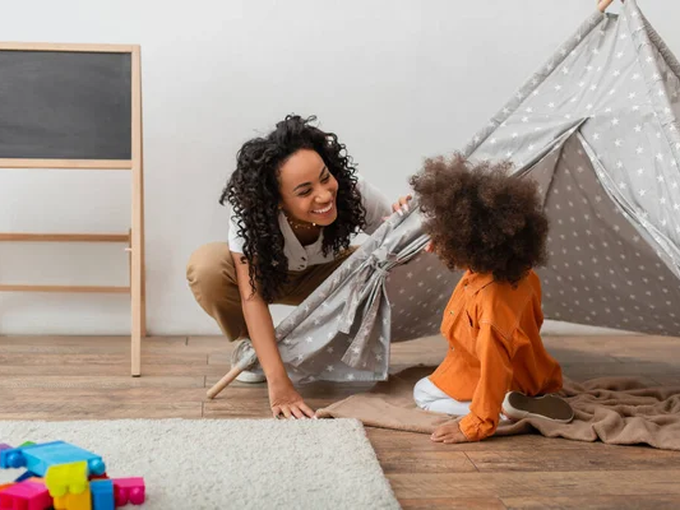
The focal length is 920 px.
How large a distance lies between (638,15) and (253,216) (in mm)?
1154

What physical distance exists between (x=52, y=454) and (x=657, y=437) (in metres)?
1.41

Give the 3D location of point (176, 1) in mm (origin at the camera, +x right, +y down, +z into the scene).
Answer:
(-612, -949, 3431)

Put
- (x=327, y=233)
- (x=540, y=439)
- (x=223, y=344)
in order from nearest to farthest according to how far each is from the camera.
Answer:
1. (x=540, y=439)
2. (x=327, y=233)
3. (x=223, y=344)

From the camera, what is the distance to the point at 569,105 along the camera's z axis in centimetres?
244

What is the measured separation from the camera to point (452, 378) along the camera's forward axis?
2.43m

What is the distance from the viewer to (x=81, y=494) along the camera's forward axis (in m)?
1.69

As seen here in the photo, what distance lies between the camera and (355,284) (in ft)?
8.33

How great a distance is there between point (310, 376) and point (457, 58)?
58.2 inches

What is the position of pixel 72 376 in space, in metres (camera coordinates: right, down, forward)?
(-0.84, 0.38, 2.87)

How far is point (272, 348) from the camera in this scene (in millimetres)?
2590

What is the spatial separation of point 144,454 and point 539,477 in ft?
2.89

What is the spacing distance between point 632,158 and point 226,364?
150cm

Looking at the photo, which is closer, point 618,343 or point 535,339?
point 535,339

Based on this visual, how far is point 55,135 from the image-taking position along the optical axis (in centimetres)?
292

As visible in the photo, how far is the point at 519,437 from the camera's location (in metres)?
2.27

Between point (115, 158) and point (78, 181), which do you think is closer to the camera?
point (115, 158)

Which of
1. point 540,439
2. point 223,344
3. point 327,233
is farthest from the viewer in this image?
point 223,344

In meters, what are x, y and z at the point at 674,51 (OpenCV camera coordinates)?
(1.31, -0.80, 3.58)

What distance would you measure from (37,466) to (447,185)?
1.12 meters

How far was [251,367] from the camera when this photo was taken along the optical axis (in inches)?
107

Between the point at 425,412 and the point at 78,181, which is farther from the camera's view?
the point at 78,181

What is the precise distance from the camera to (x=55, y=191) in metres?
3.47
